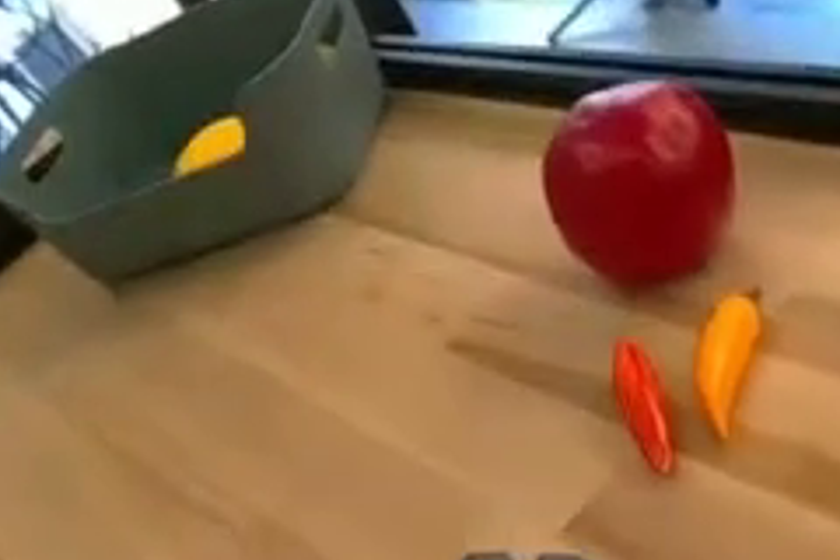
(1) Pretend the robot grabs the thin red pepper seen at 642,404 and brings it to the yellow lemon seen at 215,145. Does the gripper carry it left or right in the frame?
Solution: left
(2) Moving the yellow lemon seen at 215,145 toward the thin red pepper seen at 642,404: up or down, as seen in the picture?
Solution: down
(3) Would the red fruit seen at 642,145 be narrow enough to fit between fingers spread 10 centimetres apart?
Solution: yes
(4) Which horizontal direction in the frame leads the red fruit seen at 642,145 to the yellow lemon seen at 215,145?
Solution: left
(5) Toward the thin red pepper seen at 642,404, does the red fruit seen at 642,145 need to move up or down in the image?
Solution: down
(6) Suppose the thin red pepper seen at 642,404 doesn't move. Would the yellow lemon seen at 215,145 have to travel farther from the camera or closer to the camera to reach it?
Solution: closer
